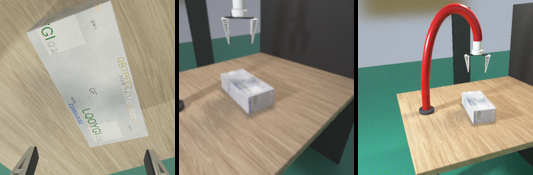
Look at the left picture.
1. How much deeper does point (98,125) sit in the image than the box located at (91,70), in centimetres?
roughly 6.5 cm
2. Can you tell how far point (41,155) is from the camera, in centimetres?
roughly 51.3 cm
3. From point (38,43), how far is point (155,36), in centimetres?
roughly 19.6 cm
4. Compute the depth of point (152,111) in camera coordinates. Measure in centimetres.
roughly 39.9 cm
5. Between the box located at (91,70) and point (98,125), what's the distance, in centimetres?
roughly 11.7 cm
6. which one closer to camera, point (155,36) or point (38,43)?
point (38,43)
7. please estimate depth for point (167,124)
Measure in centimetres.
roughly 41.8 cm
